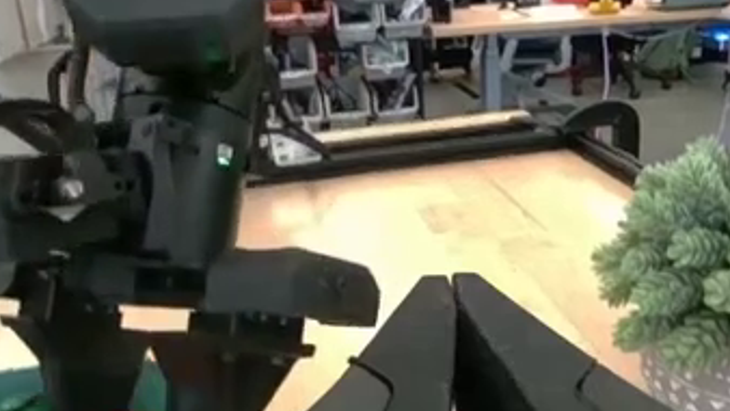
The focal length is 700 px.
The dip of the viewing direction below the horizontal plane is 22°.
